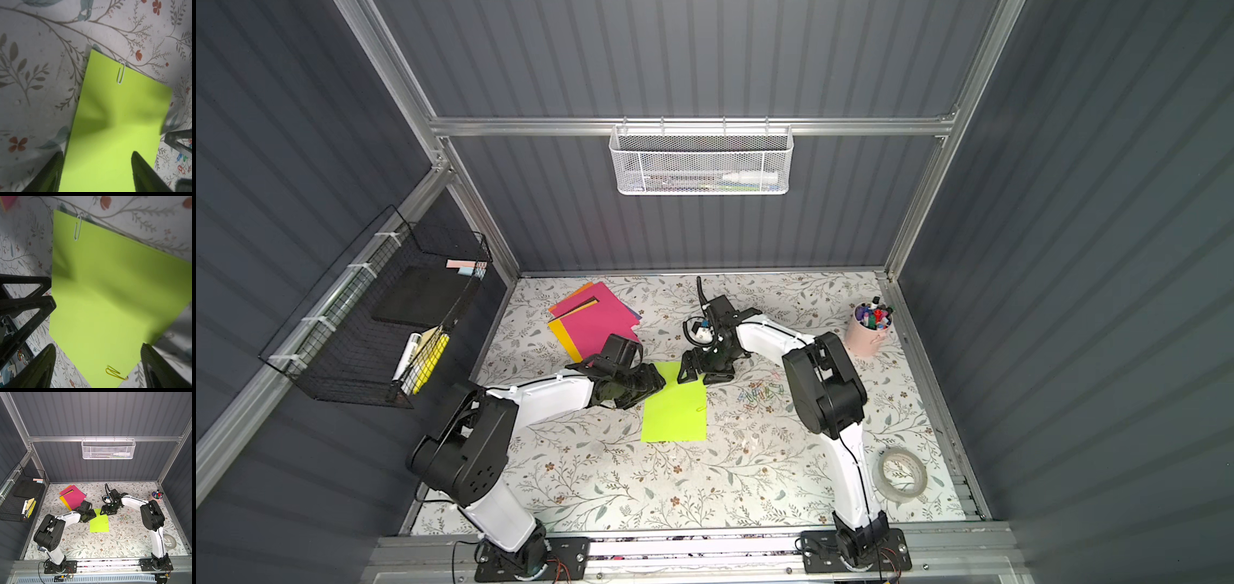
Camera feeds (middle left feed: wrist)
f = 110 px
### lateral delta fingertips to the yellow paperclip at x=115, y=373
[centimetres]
1.9 centimetres right

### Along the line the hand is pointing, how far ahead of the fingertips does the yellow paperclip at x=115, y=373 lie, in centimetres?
about 1.6 centimetres

